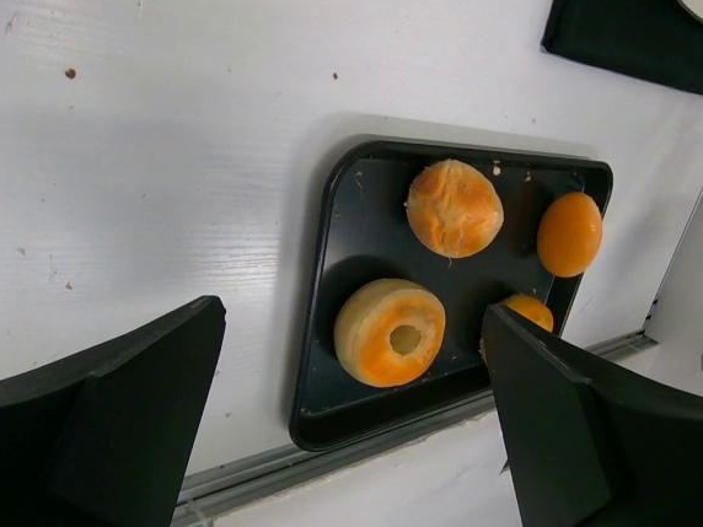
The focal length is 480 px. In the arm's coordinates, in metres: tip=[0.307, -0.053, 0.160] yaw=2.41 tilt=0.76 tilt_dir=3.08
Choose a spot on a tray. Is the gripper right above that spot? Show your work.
Tray: at (368, 242)
Where the gripper would land: (195, 192)
Offset right in the image ≈ 0.115 m
Offset up in the image ≈ -0.058 m
Image right, in the arm's axes = (cos(yaw), sin(yaw)) = (cos(2.41), sin(2.41)) = (-0.744, 0.668)
Image up, in the arm's axes = (-sin(yaw), cos(yaw)) = (-0.668, -0.744)
Move = offset right * image right + offset up * image up = 0.115 * (-0.744, 0.668) + (-0.058) * (-0.668, -0.744) = (-0.047, 0.120) m
New position = tip + move = (0.307, -0.053) + (-0.047, 0.120) = (0.260, 0.067) m
Distance to move = sqrt((-0.047)^2 + 0.120^2) = 0.129 m
Lined up (within 0.02 m)? 0.129 >= 0.02, so no
